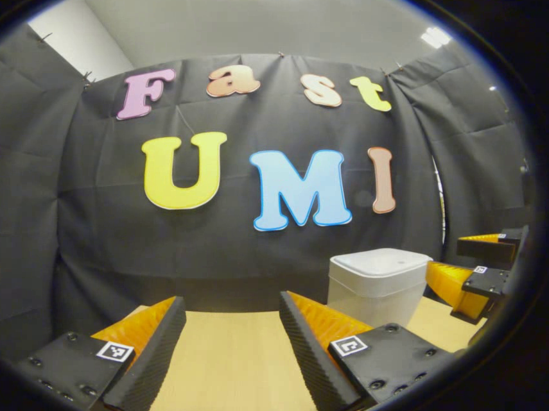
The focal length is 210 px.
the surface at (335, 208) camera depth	83.2 cm
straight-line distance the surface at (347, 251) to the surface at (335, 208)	21.7 cm
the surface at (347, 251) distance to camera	84.0 cm
